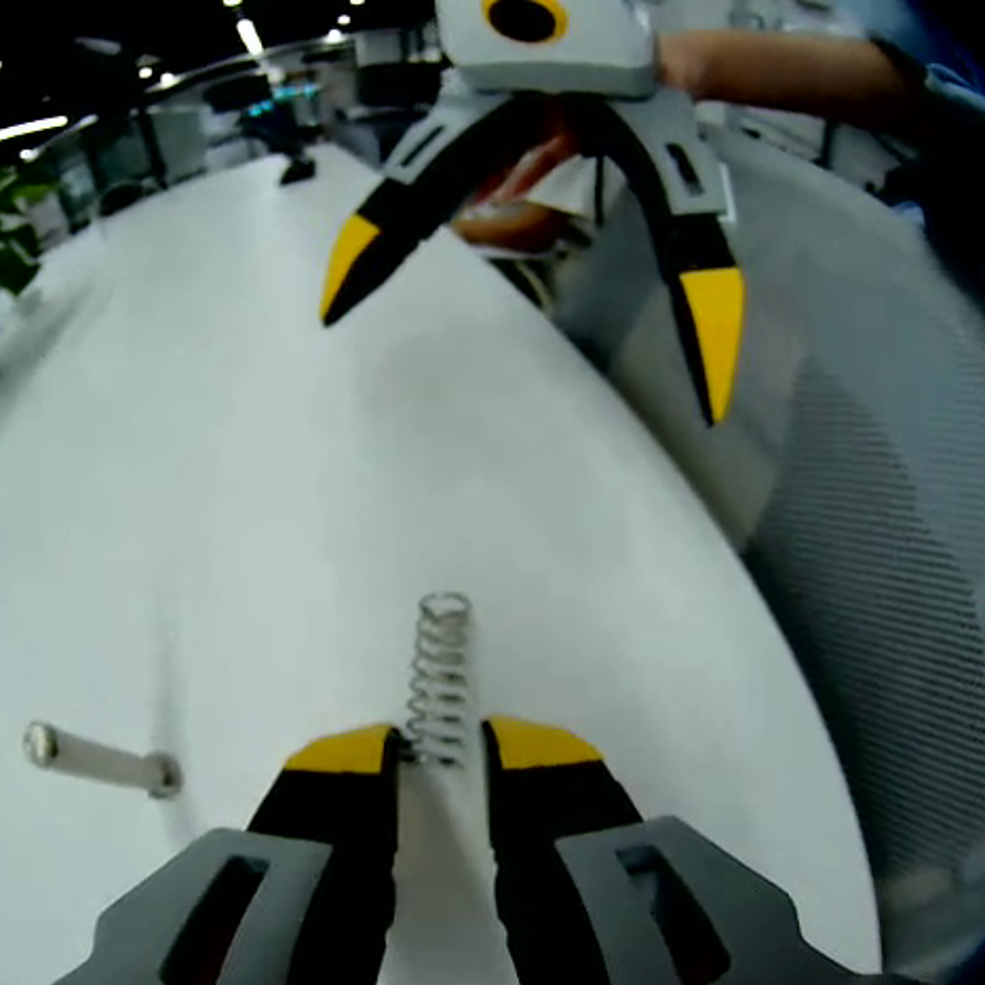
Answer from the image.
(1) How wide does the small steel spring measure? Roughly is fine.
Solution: ~0.02 meters
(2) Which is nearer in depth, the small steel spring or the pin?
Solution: the pin
